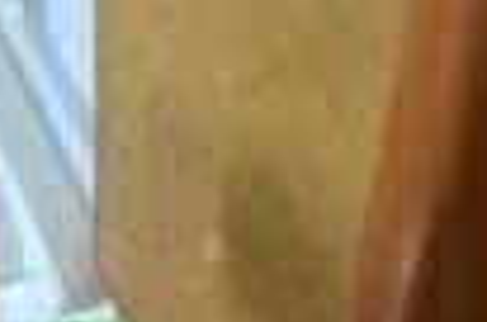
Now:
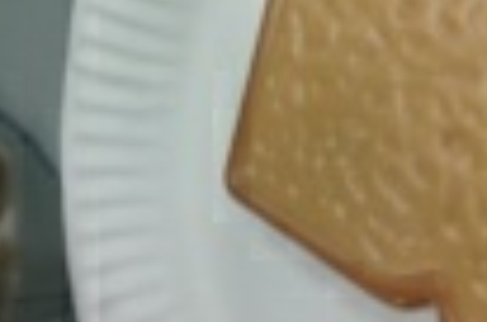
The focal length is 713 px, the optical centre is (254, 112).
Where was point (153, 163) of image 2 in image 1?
out of view
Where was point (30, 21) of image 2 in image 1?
out of view
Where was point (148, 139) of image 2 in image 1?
out of view
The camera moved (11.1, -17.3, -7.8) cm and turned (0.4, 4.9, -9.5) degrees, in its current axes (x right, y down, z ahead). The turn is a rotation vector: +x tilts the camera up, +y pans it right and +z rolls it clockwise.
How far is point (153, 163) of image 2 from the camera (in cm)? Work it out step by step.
In image 1: out of view, so can't triangulate
Estimated depth ≈ 19.0 cm
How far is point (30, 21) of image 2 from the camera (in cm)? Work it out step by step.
In image 1: out of view, so can't triangulate
Estimated depth ≈ 26.1 cm
